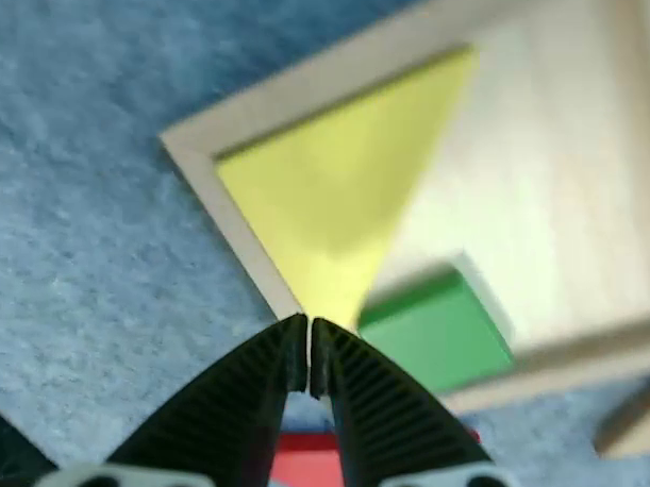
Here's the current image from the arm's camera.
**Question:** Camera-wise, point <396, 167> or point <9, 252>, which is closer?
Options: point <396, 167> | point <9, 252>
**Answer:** point <396, 167>

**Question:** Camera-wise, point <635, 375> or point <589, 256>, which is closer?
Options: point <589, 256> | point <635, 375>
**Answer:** point <589, 256>

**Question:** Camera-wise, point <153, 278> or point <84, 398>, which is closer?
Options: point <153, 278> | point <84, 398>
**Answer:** point <153, 278>

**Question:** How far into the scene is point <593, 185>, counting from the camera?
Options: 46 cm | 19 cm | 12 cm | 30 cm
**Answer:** 12 cm

